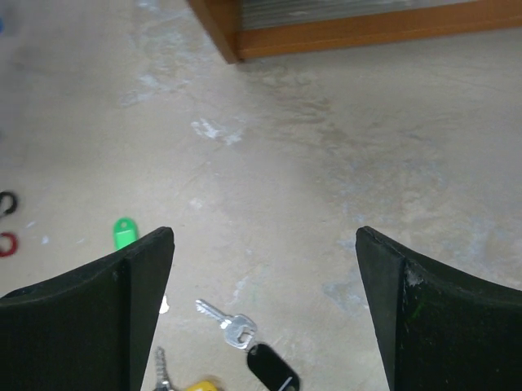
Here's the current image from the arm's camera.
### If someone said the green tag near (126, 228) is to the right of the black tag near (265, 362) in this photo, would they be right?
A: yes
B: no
B

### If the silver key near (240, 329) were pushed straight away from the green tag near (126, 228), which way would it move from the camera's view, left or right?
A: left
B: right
B

